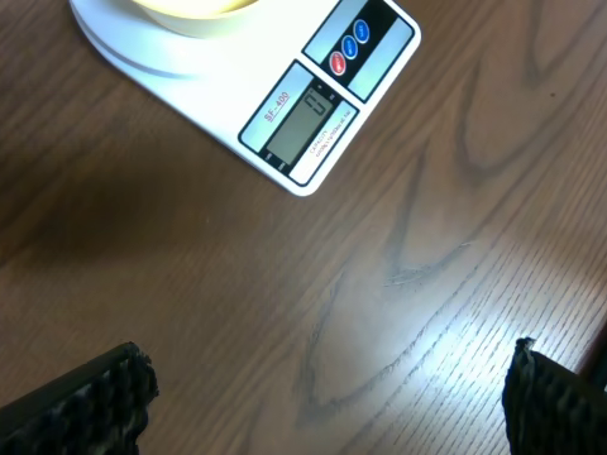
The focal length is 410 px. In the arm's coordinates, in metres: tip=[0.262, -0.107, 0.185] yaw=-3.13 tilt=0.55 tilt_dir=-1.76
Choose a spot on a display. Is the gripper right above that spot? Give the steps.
Display: pixel (309, 114)
Spot straight below the gripper: (297, 297)
Offset right in the picture ≈ 0.005 m
Offset up in the picture ≈ 0.123 m
Picture right, in the arm's axes = (cos(yaw), sin(yaw)) = (cos(-3.13), sin(-3.13)) = (-1.000, -0.012)
Picture up, in the arm's axes = (-sin(yaw), cos(yaw)) = (0.012, -1.000)
Move = offset right × picture right + offset up × picture up = 0.005 × (-1.000, -0.012) + 0.123 × (0.012, -1.000) = (-0.004, -0.123) m
Goal = tip + move = (0.262, -0.107) + (-0.004, -0.123) = (0.258, -0.230) m
Length of the move = √((-0.004)² + (-0.123)²) = 0.123 m
Lined up (within 0.02 m)? 0.123 ≥ 0.02, so no
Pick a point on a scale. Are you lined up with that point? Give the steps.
Scale: pixel (281, 84)
Spot straight below the gripper: (297, 297)
Offset right in the picture ≈ -0.014 m
Offset up in the picture ≈ 0.141 m
Picture right, in the arm's axes = (cos(yaw), sin(yaw)) = (cos(-3.13), sin(-3.13)) = (-1.000, -0.012)
Picture up, in the arm's axes = (-sin(yaw), cos(yaw)) = (0.012, -1.000)
Move = offset right × picture right + offset up × picture up = -0.014 × (-1.000, -0.012) + 0.141 × (0.012, -1.000) = (0.016, -0.141) m
Goal = tip + move = (0.262, -0.107) + (0.016, -0.141) = (0.278, -0.248) m
Length of the move = √(0.016² + (-0.141)²) = 0.142 m
Lined up (within 0.02 m)? 0.142 ≥ 0.02, so no
